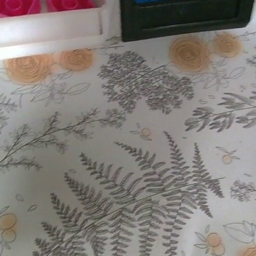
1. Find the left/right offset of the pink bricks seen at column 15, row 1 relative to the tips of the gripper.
left: 92 mm
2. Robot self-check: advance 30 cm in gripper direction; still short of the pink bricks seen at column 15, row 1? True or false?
false
